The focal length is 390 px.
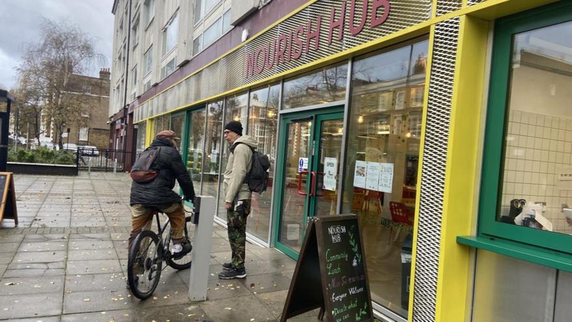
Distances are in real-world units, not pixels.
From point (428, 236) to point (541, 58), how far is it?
1536 millimetres

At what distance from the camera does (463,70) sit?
9.46ft

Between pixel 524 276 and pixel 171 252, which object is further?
pixel 171 252

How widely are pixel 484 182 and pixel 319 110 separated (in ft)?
8.27

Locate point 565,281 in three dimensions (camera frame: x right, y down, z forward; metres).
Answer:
(1.81, 0.78, 2.50)

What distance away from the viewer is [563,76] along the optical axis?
2.64 metres

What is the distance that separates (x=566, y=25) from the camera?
2.55 m

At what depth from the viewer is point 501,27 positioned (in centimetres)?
292

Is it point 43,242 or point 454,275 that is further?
point 43,242

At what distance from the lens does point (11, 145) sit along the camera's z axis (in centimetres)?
2806

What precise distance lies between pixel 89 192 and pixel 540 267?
478 inches

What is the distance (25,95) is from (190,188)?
91.1 feet

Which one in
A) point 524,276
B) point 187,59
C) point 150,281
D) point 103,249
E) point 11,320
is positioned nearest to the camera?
point 524,276

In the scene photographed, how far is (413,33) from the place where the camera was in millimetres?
3416

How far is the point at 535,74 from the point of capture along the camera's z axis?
110 inches

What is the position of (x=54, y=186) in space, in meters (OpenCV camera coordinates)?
(-7.53, 0.82, 12.55)

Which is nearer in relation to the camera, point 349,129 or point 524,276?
point 524,276

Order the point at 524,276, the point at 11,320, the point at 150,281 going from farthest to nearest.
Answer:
the point at 150,281 > the point at 11,320 > the point at 524,276

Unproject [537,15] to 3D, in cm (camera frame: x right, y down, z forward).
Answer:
(175, -101, 268)

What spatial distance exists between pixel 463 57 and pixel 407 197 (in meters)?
1.36

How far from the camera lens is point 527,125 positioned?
2844mm

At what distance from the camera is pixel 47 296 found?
148 inches

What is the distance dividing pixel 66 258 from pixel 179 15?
899 cm
